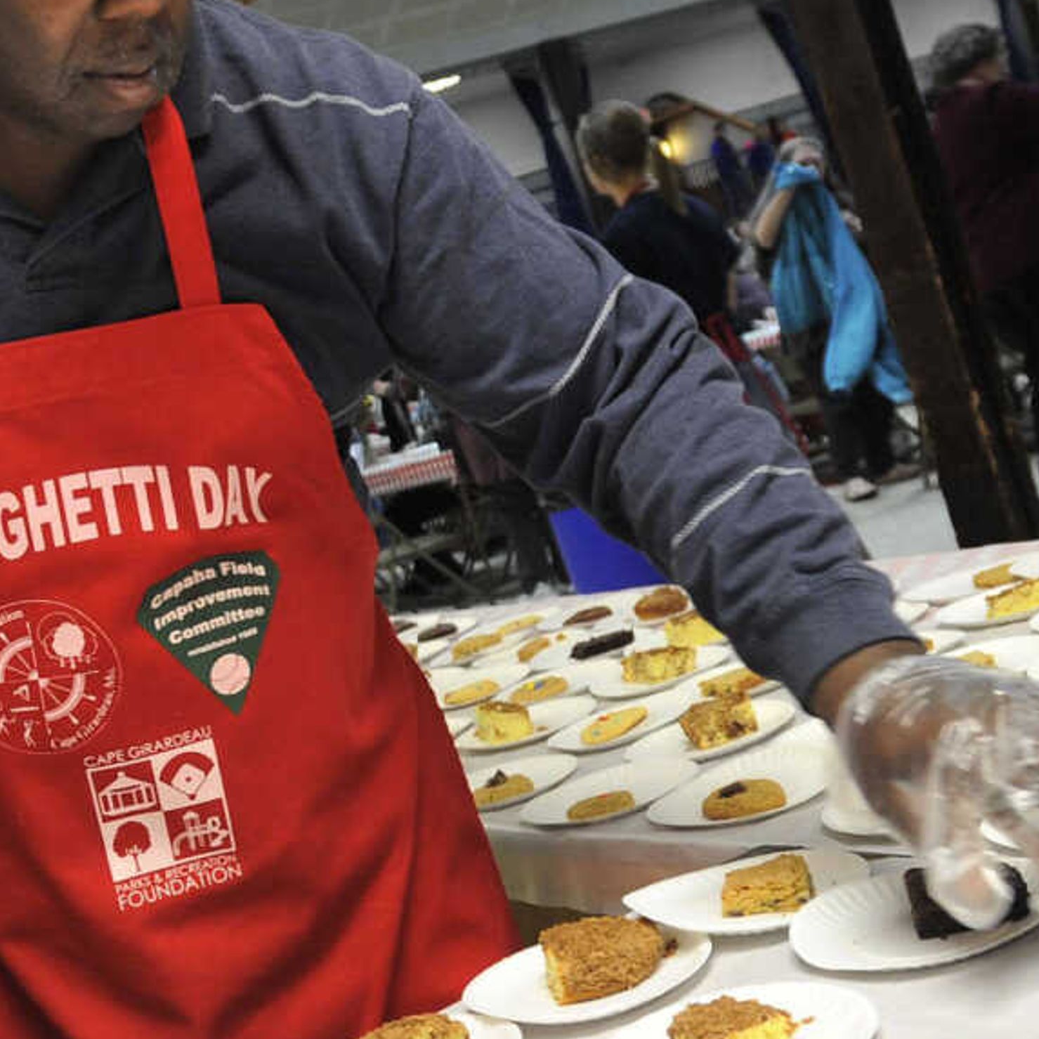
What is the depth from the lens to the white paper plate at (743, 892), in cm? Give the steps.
Opposite edges: (629, 912), (861, 858)
True size across the line of sight ~ 22.3 cm
Size in pixels = sqrt((861 - 629)**2 + (912 - 858)**2) = 238 px
Focal length ~ 1760 px
Distance = focal length * true size / size in pixels = 1760 * 22.3 / 238 = 164.9 cm
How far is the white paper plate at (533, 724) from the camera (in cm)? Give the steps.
Opposite edges: (460, 730), (588, 712)
True size across the line of sight ~ 21.7 cm
Size in pixels = sqrt((588 - 460)**2 + (730 - 712)**2) = 129 px
Distance = focal length * true size / size in pixels = 1760 * 21.7 / 129 = 296.1 cm
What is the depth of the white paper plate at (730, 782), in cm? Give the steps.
Opposite edges: (652, 824), (833, 745)
True size across the line of sight ~ 24.5 cm
Size in pixels = sqrt((833 - 652)**2 + (824 - 745)**2) = 197 px
Distance = focal length * true size / size in pixels = 1760 * 24.5 / 197 = 218.9 cm
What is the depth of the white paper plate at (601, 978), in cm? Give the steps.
Opposite edges: (461, 997), (713, 946)
True size across the line of sight ~ 22.8 cm
Size in pixels = sqrt((713 - 461)**2 + (997 - 946)**2) = 257 px
Distance = focal length * true size / size in pixels = 1760 * 22.8 / 257 = 156.1 cm
